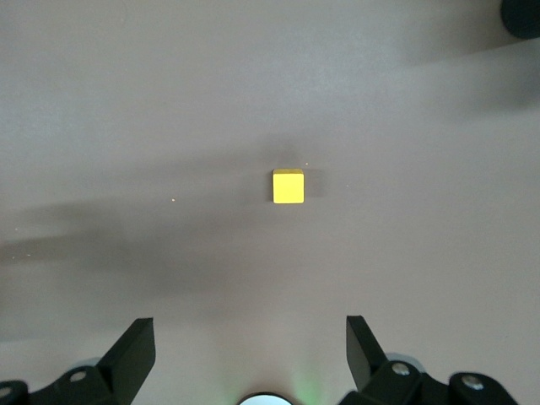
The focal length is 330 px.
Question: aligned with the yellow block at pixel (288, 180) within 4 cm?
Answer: No.

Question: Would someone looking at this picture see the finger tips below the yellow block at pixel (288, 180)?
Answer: Yes.

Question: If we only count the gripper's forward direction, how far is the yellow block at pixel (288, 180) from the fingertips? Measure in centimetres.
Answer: 37.6 cm.

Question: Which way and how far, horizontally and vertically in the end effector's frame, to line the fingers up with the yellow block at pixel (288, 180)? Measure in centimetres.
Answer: Right by 4.1 cm / up by 5.4 cm.

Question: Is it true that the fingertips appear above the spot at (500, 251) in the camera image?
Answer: No.

